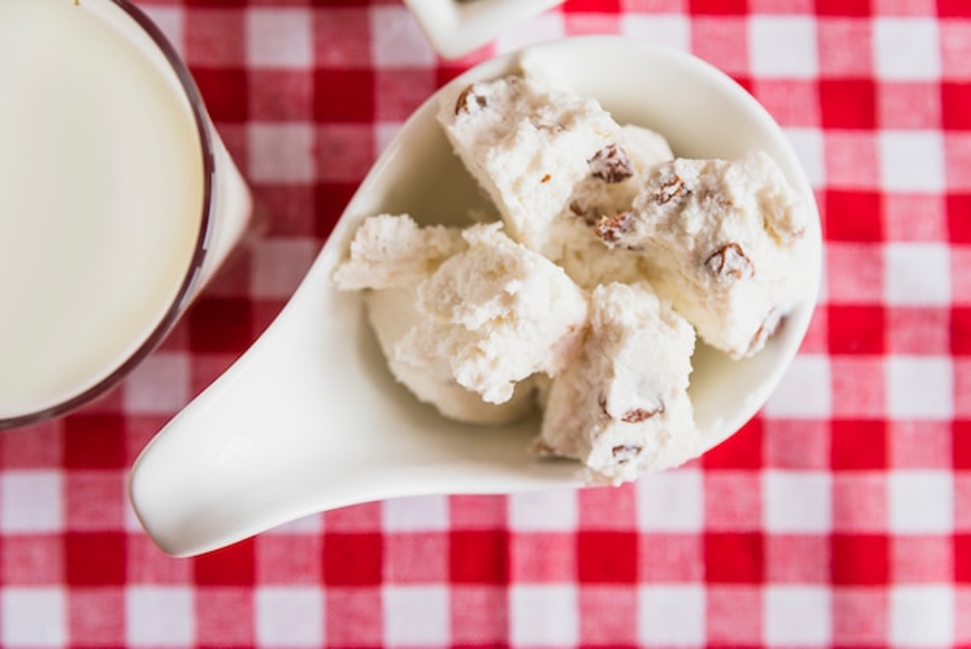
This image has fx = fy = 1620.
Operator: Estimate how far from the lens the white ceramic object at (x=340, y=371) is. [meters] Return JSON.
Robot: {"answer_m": 0.304}
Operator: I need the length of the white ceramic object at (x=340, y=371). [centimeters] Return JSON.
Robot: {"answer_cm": 13.5}
